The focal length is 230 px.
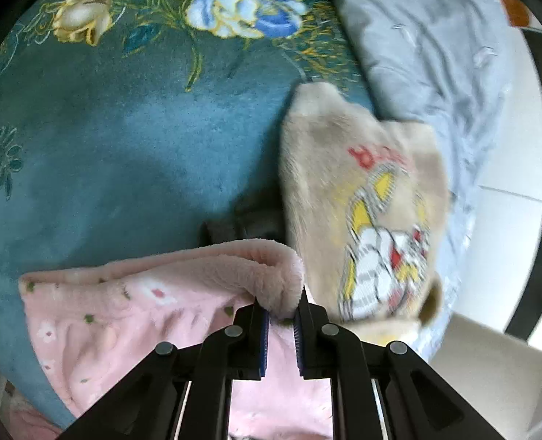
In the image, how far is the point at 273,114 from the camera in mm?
203

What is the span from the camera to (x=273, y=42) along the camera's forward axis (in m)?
0.184

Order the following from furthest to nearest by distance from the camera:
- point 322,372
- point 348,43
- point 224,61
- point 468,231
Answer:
point 468,231, point 348,43, point 224,61, point 322,372

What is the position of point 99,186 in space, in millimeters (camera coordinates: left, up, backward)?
(161, 33, -163)

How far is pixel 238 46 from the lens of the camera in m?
0.169

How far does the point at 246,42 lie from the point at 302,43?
0.073 metres

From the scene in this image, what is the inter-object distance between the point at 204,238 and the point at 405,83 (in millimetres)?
349

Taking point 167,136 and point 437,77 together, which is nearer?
point 167,136

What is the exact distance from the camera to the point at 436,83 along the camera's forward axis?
0.249 meters

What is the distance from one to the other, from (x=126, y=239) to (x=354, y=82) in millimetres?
334

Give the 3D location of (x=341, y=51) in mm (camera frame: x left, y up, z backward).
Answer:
(-93, 229, -228)

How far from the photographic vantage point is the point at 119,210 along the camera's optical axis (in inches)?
6.93

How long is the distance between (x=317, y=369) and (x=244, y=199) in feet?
0.560

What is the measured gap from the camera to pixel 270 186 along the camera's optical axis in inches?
8.70

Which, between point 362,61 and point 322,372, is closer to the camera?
point 322,372

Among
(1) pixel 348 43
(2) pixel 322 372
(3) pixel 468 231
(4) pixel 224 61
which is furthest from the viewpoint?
(3) pixel 468 231

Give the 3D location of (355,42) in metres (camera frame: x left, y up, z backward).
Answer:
(-0.119, 0.260, -0.231)

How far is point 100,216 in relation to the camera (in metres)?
0.168

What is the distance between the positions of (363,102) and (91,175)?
0.341m

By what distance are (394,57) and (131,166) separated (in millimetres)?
371

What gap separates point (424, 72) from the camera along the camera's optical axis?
0.239 m

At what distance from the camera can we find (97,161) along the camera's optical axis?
0.158m
